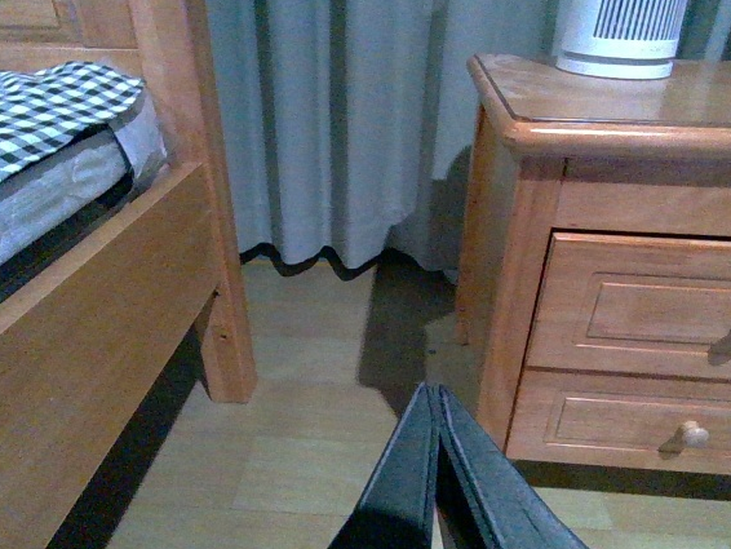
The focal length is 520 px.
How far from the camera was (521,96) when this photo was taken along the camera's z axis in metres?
0.479

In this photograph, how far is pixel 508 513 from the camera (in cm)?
6.5

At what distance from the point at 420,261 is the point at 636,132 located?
0.749m

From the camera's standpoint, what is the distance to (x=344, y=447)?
29.17 inches

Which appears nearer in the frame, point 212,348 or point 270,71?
point 212,348

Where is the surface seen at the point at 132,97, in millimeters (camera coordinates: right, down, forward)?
(-213, -162, 482)

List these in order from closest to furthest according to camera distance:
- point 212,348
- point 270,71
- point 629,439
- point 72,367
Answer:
point 72,367, point 629,439, point 212,348, point 270,71

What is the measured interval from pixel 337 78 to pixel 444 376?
1.876 ft

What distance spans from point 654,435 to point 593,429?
66mm

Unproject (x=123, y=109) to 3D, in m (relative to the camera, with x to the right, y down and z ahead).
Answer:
(-0.212, -0.144, 0.460)

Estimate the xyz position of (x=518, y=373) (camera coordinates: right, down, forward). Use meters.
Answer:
(0.155, 0.101, 0.513)

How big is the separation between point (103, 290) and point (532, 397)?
41.6 cm

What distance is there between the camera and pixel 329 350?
94.2 centimetres

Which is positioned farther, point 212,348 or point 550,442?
point 212,348

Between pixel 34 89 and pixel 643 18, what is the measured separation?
0.595 meters

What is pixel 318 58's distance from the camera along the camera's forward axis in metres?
0.947

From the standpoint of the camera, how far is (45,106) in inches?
16.91

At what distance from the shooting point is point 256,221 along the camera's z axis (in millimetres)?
1143

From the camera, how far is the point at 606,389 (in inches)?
20.33

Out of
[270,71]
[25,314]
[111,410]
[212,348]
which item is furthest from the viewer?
[270,71]

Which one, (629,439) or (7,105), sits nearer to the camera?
(7,105)

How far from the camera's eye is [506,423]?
54.9 centimetres

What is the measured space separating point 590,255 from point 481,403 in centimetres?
19.6
